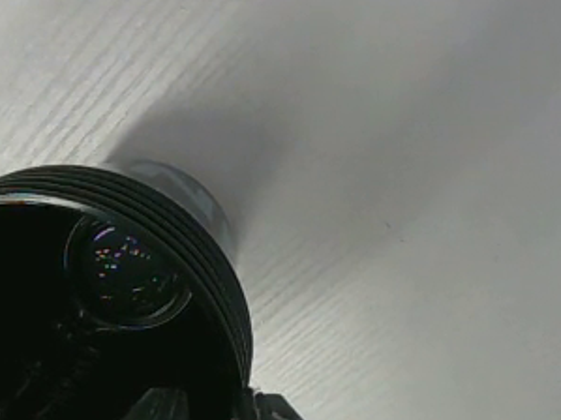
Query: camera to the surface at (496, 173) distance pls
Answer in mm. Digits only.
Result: 266
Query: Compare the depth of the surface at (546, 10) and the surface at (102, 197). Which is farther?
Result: surface at (546, 10)
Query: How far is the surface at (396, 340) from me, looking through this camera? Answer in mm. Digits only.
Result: 280
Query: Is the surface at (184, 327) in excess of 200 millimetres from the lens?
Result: Yes.
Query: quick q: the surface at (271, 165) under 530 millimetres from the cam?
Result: Yes.
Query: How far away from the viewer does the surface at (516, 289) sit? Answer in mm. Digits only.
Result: 275
